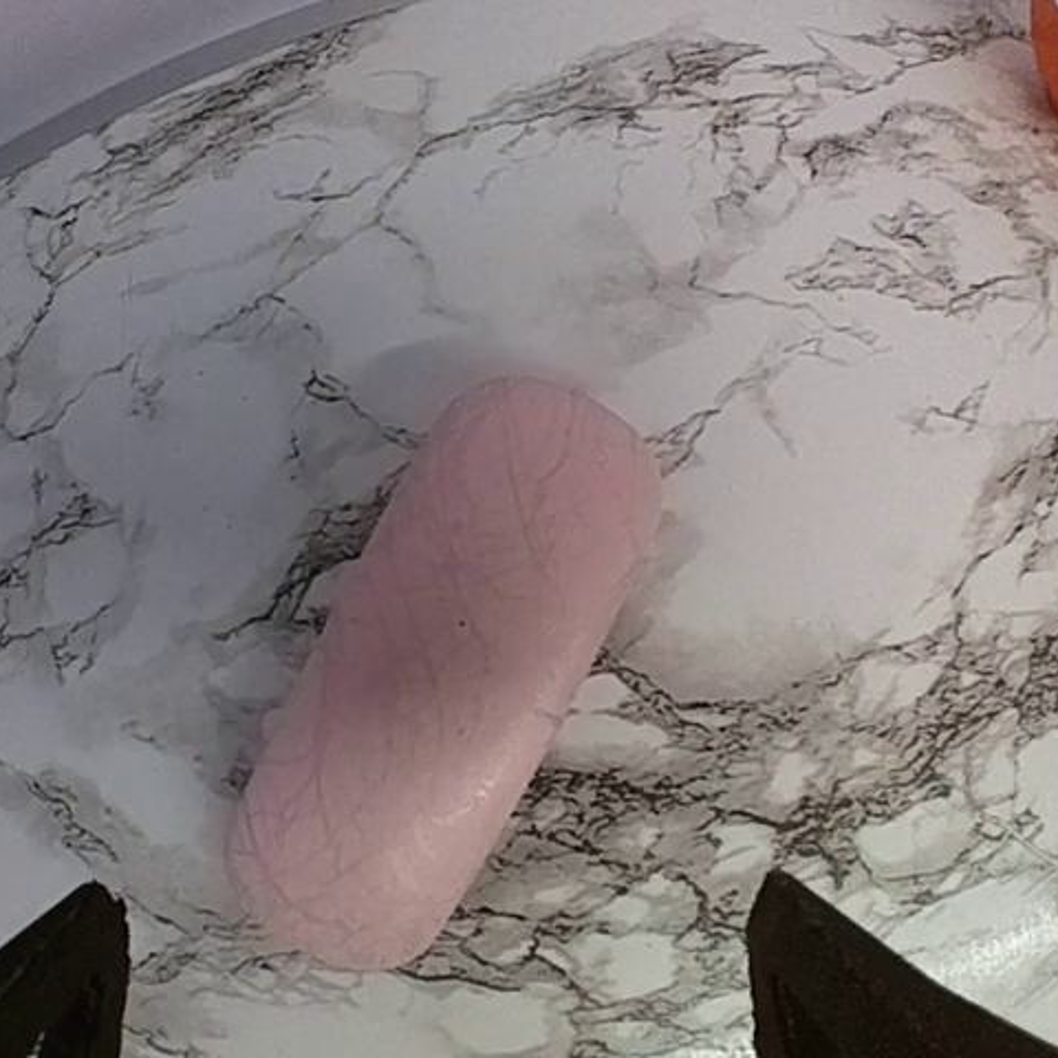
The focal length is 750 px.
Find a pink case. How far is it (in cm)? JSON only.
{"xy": [448, 664], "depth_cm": 16.5}
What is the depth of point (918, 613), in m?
0.183
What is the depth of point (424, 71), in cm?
23.1
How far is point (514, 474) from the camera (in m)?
0.169
